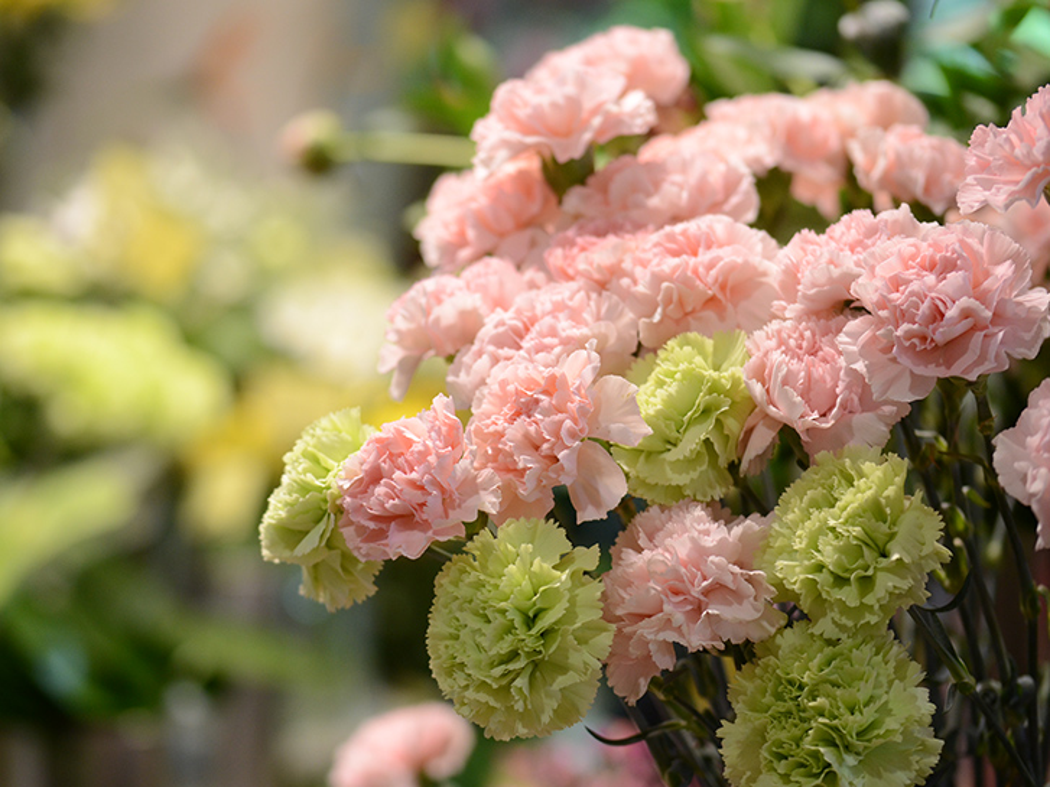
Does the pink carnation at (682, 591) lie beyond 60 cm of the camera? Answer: No.
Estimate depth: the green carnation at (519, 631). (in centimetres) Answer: ~44.2 cm.
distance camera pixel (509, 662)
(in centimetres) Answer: ~44.6 cm.
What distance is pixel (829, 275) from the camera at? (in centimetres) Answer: ~45.9 cm.
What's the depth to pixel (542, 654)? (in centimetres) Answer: ~44.2 cm.
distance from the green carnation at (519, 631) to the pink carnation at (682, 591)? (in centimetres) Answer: ~5.2 cm.
